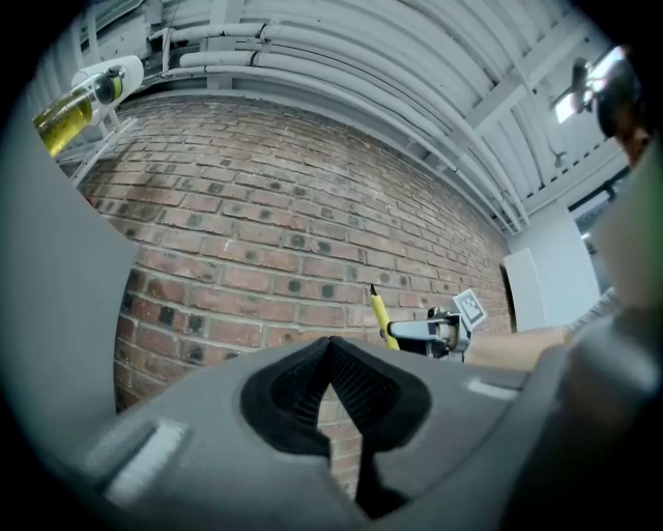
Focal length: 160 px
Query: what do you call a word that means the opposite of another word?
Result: it's called an antonym.
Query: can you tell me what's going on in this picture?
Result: it's a fisheye view from a gripper in an indoor space, with its dark jaws in front, an arm reaching in from the right and white pipes running along the ceiling.
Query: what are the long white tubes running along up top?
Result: pipes
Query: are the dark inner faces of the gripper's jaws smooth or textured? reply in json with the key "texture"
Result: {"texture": "textured"}
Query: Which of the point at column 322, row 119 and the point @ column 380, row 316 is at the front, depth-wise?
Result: point @ column 380, row 316
